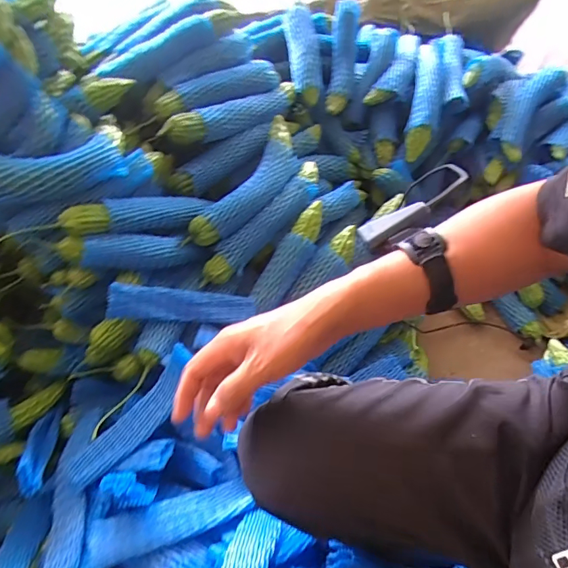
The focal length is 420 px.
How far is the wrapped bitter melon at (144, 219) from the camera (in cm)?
69.7
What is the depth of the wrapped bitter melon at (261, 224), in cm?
78.3
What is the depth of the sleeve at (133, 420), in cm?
61.2
